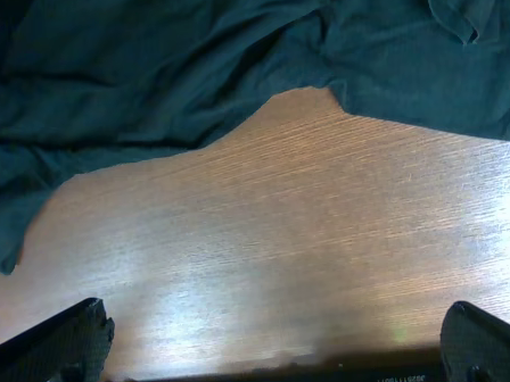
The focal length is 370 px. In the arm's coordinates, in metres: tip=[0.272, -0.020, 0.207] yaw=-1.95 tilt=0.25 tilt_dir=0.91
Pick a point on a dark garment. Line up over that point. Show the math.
Dark garment: at (85, 76)
Going straight down, the gripper lands at: (343, 134)
Offset right in the picture ≈ -0.225 m
Offset up in the picture ≈ 0.041 m
Picture right, in the arm's axes = (cos(yaw), sin(yaw)) = (cos(-1.95), sin(-1.95)) = (-0.370, -0.929)
Picture up, in the arm's axes = (-sin(yaw), cos(yaw)) = (0.929, -0.370)
Move = offset right × picture right + offset up × picture up = -0.225 × (-0.370, -0.929) + 0.041 × (0.929, -0.370) = (0.121, 0.194) m
New position = tip + move = (0.272, -0.020) + (0.121, 0.194) = (0.393, 0.174) m
Distance to move = √(0.121² + 0.194²) = 0.229 m
Already lined up (within 0.02 m)? 0.229 ≥ 0.02, so no
